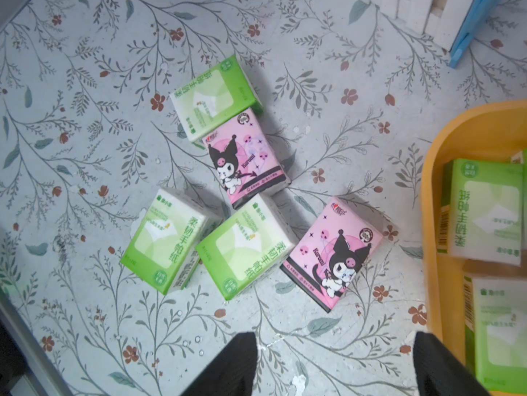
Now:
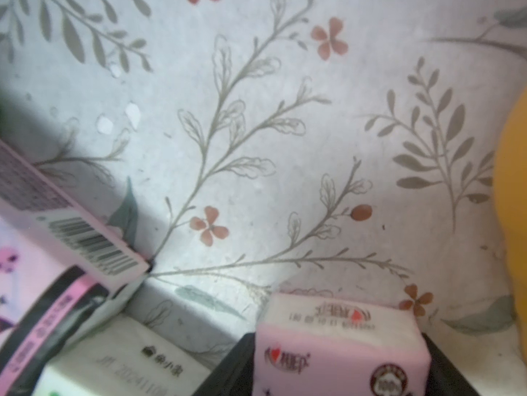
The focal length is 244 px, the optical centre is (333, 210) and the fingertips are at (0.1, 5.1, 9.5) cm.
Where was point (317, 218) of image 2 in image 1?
[360, 186]
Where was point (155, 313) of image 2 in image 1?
[281, 203]
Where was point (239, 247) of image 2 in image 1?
[327, 187]
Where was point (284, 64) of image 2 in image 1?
[366, 130]
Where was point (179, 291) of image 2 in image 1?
[295, 197]
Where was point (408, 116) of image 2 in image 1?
[404, 160]
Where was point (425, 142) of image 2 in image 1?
[408, 171]
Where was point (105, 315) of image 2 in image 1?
[274, 189]
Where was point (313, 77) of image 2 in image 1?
[374, 137]
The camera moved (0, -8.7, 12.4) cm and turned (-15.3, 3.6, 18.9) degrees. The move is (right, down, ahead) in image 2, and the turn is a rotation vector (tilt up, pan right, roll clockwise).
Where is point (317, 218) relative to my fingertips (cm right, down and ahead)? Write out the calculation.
Same point in image 1: (360, 186)
Lens distortion: small, but non-square pixels can throw off triangulation
Depth by eye ≈ 9.1 cm
Right of the camera = (x - centre x) · depth / focal length = (317 - 333) · 9.1 / 244 = -0.6 cm
Down from the camera = (y - centre y) · depth / focal length = (218 - 210) · 9.1 / 244 = 0.3 cm
From the fingertips = (right, down, depth) - fingertips = (-0.6, 0.3, 9.1) - (0.1, 5.1, 9.5) = (-0.7, -4.8, -0.4) cm
Would closing now pinch that exact spot? no
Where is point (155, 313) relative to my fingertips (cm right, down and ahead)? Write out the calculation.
Same point in image 1: (281, 203)
Lens distortion: small
With the camera's turn undone = (281, 203) rotated by (15.3, -3.6, -18.9) degrees = (252, 157)
Parallax in y = 157 - 313 = -156 px
Pixels from centre = 157 - 210 = -53 px
Depth = (focal length · move down - pixels from centre · move ahead) / parallax = (244 · (-8.7) - (-53) · 12.4) / (-156) = (-2122.8 - (-657.2)) / (-156) = -1465.6 / (-156) = 9.4 cm
Right of the camera ≈ -6.9 cm
Down from the camera ≈ 3.7 cm
From the fingertips = (right, down, depth) - fingertips = (-6.9, 3.7, 9.4) - (0.1, 5.1, 9.5) = (-7.0, -1.4, -0.1) cm
Would closing now pinch that exact spot? no
